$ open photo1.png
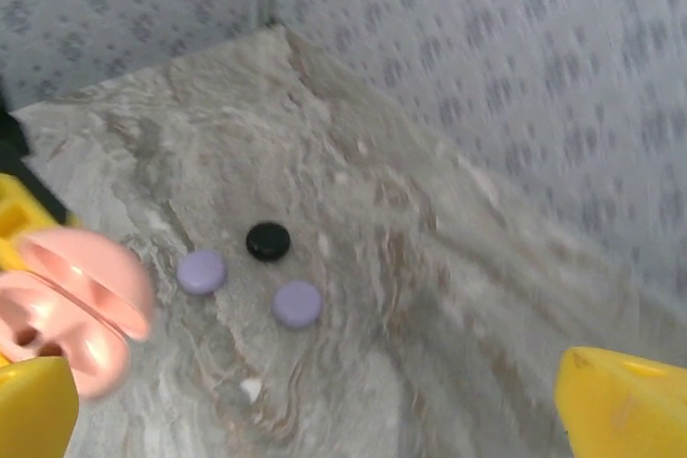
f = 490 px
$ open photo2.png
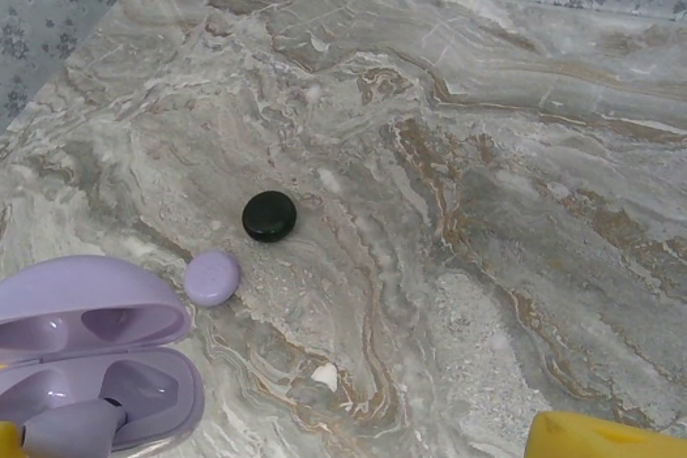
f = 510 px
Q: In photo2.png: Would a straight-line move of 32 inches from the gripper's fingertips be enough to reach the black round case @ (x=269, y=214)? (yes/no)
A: yes
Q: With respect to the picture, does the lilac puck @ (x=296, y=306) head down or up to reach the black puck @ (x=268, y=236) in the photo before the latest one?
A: up
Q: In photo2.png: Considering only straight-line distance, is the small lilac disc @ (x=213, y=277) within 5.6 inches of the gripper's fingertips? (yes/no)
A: no
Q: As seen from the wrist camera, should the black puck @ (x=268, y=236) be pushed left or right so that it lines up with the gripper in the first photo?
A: right
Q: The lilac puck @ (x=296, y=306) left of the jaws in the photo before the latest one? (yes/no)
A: yes
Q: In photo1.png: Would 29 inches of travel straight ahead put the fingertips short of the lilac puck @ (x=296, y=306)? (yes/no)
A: no
